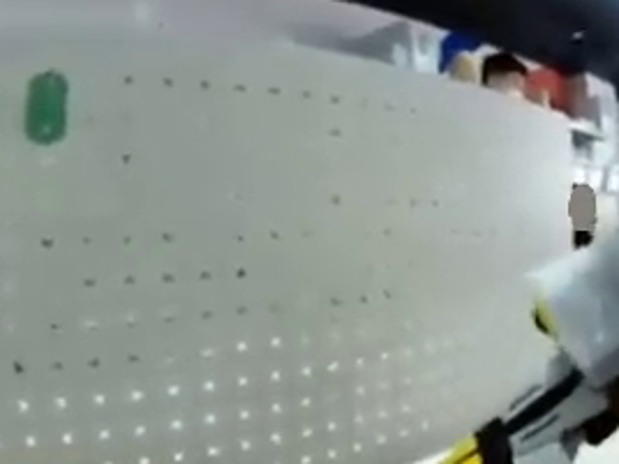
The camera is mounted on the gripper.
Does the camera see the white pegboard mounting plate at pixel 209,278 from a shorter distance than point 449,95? Yes.
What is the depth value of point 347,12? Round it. About 322 cm.
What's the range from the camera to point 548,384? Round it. About 28 cm.
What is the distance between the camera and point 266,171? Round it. About 34 cm.
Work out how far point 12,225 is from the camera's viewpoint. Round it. About 26 cm.
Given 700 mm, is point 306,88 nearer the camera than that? Yes.
